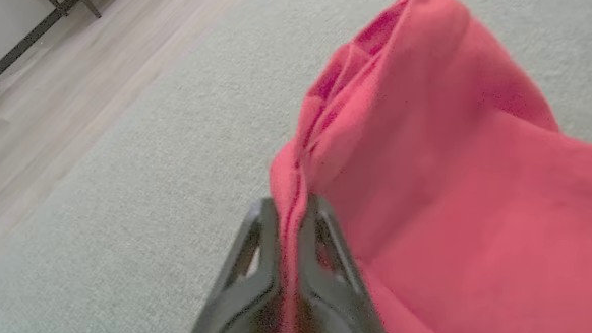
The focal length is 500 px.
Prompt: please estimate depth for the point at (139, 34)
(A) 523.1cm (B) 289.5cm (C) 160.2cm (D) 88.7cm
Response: (C)

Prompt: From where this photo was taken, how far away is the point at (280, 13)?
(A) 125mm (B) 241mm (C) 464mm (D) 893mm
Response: (C)

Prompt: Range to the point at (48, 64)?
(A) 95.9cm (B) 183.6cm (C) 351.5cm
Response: (B)

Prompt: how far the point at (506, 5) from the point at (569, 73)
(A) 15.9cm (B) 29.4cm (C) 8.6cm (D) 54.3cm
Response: (C)

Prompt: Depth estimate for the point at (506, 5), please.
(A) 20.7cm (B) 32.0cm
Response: (B)

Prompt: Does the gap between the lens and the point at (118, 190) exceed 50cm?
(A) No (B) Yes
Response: (A)

